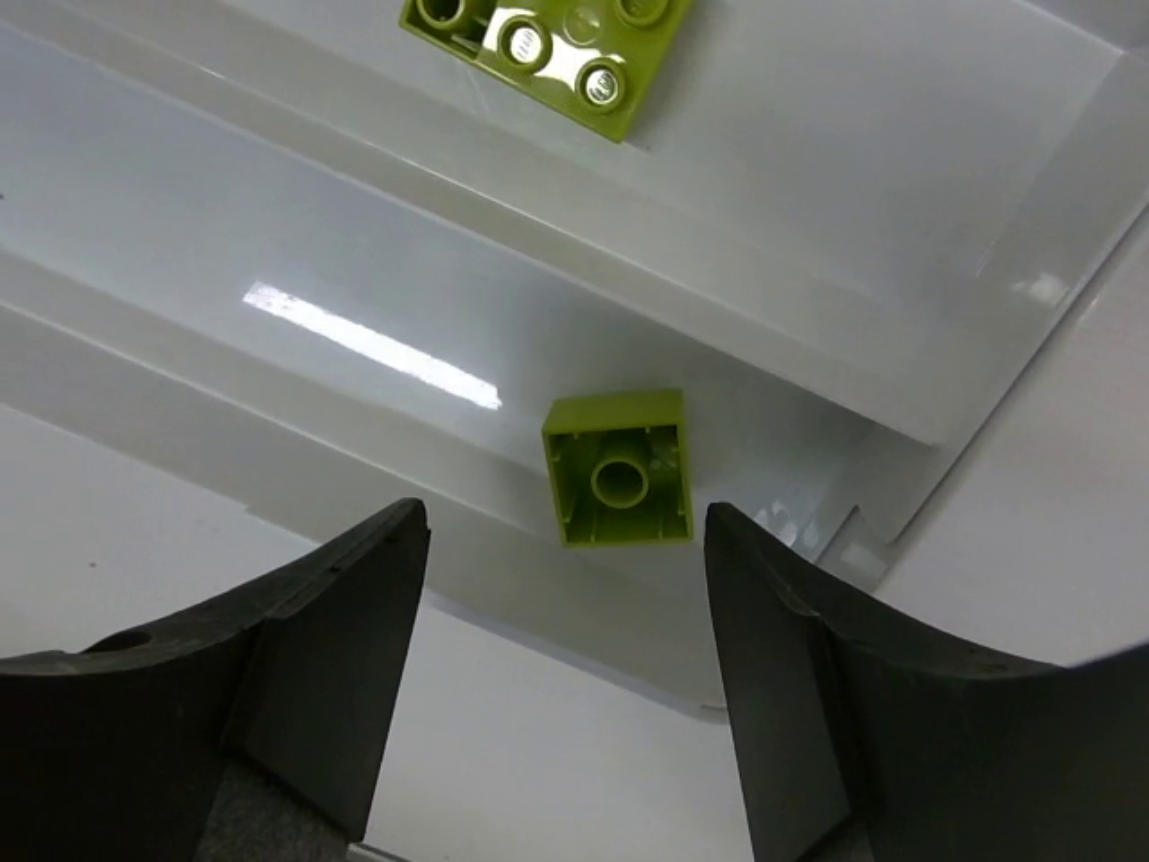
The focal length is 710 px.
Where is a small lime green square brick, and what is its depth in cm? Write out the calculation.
Pixel: (616, 448)
Edge pixels: (611, 394), (623, 542)
Size in pixels = √((623 − 611)² + (542 − 394)²) = 148 px
Actual size ≈ 3.6 cm
Distance = focal length × actual size / size in pixels = 710 × 3.6 / 148 = 17.3 cm
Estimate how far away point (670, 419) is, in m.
0.159
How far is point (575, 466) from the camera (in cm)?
17.0
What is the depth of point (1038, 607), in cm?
14.2
